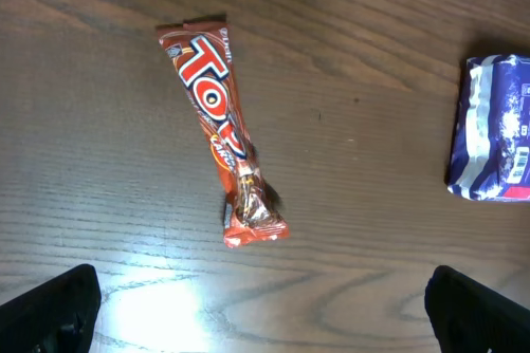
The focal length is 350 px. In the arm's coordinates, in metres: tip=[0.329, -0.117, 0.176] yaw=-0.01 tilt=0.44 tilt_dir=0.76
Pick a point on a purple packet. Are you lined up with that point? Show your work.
Purple packet: pixel (528, 104)
Going straight down, the gripper lands at: (183, 171)
Gap right in the image ~ 0.289 m
Gap up in the image ~ 0.056 m
Image right, in the arm's axes = (cos(yaw), sin(yaw)) = (cos(-0.01), sin(-0.01)) = (1.000, -0.010)
Image up, in the arm's axes = (-sin(yaw), cos(yaw)) = (0.010, 1.000)
Move = gap right * image right + gap up * image up = 0.289 * (1.000, -0.010) + 0.056 * (0.010, 1.000) = (0.290, 0.053) m
Target = tip + move = (0.329, -0.117) + (0.290, 0.053) = (0.619, -0.064) m
Length of the move = sqrt(0.290**2 + 0.053**2) = 0.295 m
Lined up (within 0.02 m)? 0.295 >= 0.02, so no
